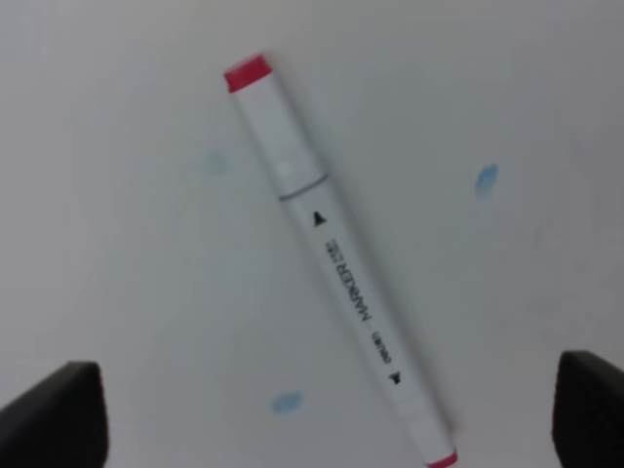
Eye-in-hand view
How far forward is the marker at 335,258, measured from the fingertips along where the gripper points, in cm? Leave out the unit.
7.9
